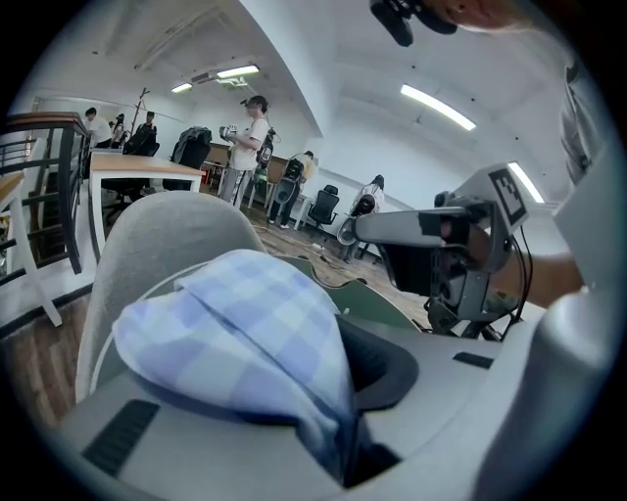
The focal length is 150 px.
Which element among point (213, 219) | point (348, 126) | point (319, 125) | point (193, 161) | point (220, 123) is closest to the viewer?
point (213, 219)

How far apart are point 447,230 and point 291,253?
1782 mm

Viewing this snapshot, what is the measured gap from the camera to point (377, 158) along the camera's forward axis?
2.646 metres

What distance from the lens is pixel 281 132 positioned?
2.896 meters

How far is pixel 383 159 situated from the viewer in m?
2.625

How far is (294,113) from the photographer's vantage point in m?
2.719

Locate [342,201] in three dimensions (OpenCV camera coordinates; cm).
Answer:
(66.0, -101.8, 309.4)

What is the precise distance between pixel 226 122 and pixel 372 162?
4067 mm

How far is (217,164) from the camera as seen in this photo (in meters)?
3.239

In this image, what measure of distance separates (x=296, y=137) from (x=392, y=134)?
2075mm

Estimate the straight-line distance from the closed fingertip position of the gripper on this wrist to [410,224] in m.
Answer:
0.107

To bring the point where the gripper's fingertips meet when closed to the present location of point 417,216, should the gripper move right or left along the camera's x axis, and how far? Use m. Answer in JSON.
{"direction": "right", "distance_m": 0.083}

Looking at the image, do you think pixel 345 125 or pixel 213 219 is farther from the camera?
pixel 345 125

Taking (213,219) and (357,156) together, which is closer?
(213,219)

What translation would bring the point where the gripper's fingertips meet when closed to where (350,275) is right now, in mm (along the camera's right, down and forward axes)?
(502, 317, 1809)

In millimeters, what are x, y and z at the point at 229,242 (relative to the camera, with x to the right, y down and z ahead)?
(-179, -12, 298)

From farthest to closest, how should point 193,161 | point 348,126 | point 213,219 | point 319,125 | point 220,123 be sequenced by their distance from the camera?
1. point 220,123
2. point 348,126
3. point 319,125
4. point 193,161
5. point 213,219

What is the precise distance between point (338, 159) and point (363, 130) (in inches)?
33.69

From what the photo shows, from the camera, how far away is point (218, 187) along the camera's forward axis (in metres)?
3.252

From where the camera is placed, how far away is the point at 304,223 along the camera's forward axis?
316.3 cm

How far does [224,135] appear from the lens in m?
1.110

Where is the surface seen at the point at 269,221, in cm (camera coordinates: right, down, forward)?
(-74.1, -46.2, 252.4)

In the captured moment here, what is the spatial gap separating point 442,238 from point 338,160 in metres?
3.343

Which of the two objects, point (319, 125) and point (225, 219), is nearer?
point (225, 219)

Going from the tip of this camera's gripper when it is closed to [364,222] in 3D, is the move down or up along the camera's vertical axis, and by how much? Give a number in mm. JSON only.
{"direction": "up", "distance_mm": 78}

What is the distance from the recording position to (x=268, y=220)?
252.0 centimetres

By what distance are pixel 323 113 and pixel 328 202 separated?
1.700 metres
